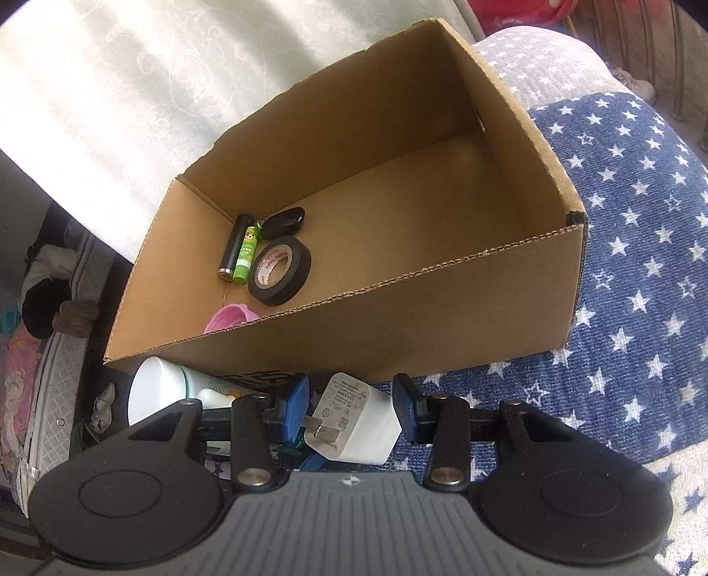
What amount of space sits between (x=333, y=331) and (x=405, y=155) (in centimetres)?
22.6

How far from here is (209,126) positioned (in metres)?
0.519

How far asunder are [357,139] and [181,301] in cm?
22.7

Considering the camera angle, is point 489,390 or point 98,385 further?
point 98,385

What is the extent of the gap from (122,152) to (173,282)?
0.983 feet

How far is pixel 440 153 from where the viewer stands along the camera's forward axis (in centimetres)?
26.4

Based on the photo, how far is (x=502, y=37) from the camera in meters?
0.308

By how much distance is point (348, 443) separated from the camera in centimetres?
15.0

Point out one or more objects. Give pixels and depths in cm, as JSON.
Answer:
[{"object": "brown cardboard box", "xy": [442, 310], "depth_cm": 11.2}]

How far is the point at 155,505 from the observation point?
0.043m

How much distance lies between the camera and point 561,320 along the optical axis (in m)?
0.120

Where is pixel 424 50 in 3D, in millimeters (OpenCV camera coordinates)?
(56, -190, 193)

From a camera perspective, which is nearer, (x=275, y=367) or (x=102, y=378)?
(x=275, y=367)

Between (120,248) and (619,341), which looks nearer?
(619,341)

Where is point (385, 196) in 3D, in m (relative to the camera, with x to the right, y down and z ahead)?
(0.029, -0.091, 0.276)

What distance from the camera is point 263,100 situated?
2.256 ft

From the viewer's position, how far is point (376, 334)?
0.429 feet

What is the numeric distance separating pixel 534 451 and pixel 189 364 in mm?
179
